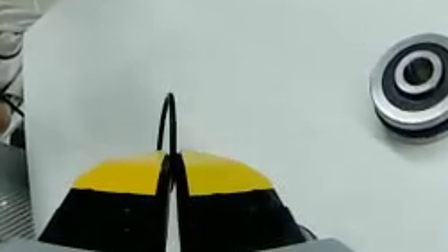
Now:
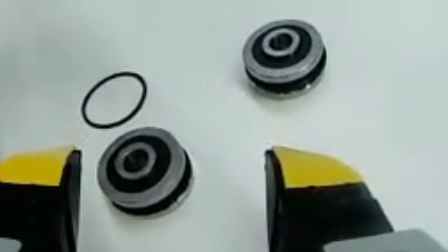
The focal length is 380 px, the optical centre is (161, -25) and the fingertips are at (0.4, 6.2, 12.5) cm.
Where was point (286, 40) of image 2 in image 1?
[424, 67]
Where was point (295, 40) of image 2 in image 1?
[436, 66]
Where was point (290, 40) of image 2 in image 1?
[429, 67]
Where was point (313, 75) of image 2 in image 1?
out of view
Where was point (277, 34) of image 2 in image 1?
[411, 61]
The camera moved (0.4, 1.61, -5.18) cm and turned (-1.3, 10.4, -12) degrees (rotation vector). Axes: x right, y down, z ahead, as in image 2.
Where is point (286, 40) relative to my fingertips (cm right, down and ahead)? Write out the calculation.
In image 1: (424, 67)
Lens distortion: too large to triangulate
Depth ≈ 18.4 cm
Right of the camera ≈ 6.4 cm
Down from the camera ≈ 3.3 cm
From the fingertips = (right, down, depth) - fingertips = (6.4, 3.3, 18.4) - (0.4, 6.2, 12.5) = (6.0, -2.9, 5.9) cm
If I closed now, would that point be between the fingertips? no
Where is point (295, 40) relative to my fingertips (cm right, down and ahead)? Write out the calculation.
In image 1: (436, 66)
Lens distortion: too large to triangulate
Depth ≈ 17.8 cm
Right of the camera ≈ 6.6 cm
Down from the camera ≈ 3.2 cm
From the fingertips = (right, down, depth) - fingertips = (6.6, 3.2, 17.8) - (0.4, 6.2, 12.5) = (6.2, -3.0, 5.3) cm
If I closed now, would that point be between the fingertips? no
